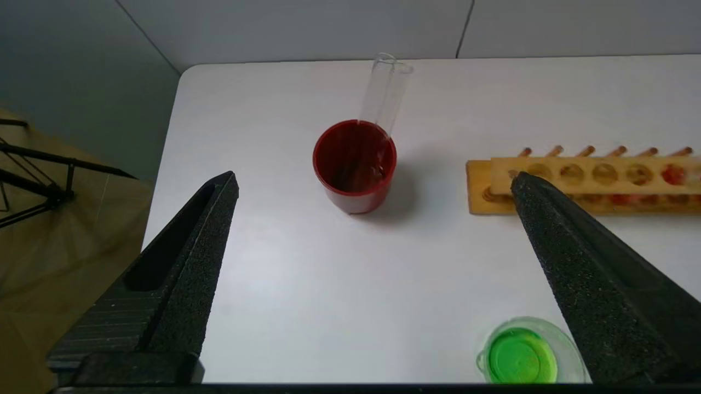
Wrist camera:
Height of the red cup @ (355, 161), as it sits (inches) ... 4
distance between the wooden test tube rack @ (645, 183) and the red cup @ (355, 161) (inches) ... 11
